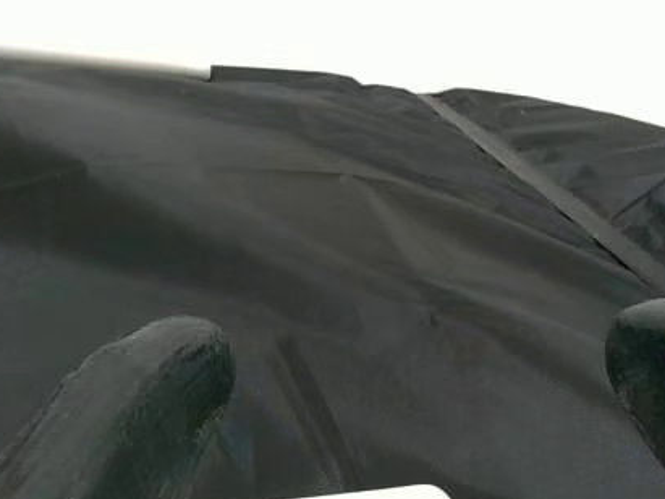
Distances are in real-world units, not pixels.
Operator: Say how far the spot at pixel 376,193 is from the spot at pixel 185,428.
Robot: 246 mm.
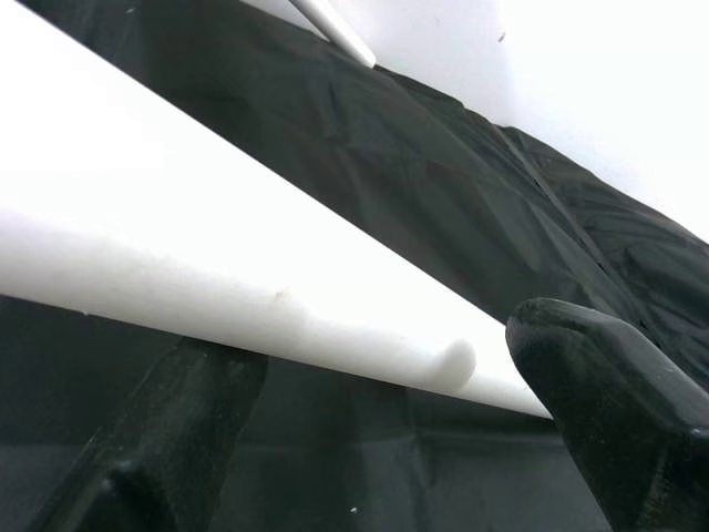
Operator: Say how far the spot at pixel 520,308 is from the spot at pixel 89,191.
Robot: 83 mm.
